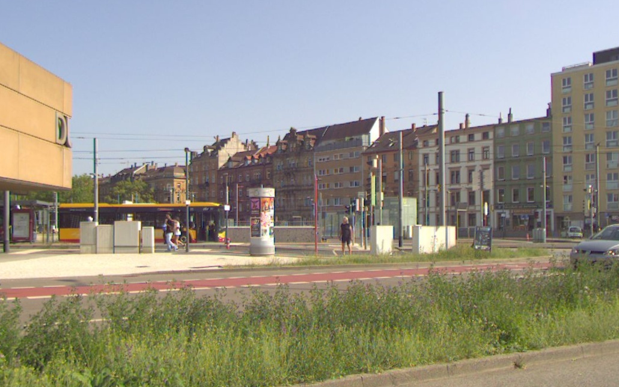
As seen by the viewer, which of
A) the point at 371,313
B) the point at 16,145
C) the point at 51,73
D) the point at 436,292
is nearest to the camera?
the point at 371,313

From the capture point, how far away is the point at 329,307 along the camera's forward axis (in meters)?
6.55

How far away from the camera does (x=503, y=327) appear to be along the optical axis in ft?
23.4

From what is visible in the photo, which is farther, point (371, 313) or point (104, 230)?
point (104, 230)

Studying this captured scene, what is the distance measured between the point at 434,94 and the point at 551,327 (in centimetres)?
2151

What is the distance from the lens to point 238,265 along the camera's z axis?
62.1 feet

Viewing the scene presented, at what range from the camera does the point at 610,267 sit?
10.4 m

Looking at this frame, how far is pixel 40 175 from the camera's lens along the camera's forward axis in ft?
78.3

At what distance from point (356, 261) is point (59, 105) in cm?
1510

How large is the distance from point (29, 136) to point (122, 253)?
5841 mm

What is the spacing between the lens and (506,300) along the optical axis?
7.46 m

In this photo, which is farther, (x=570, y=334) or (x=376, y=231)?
(x=376, y=231)

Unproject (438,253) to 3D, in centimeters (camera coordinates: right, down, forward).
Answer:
(463, 214, 2202)

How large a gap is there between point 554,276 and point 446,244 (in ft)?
44.3

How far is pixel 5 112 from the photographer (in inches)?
825

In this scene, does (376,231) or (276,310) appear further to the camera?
(376,231)

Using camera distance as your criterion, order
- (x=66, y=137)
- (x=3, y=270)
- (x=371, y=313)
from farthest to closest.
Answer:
(x=66, y=137)
(x=3, y=270)
(x=371, y=313)

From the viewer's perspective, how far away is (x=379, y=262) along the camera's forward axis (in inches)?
801

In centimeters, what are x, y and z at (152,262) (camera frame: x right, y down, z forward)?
(-561, 235, 2062)

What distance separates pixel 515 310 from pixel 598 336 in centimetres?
90

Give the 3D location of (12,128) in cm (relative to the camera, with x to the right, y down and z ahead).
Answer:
(-1123, -235, 2157)

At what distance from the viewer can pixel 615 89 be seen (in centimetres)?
8378

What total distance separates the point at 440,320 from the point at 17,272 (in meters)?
13.0
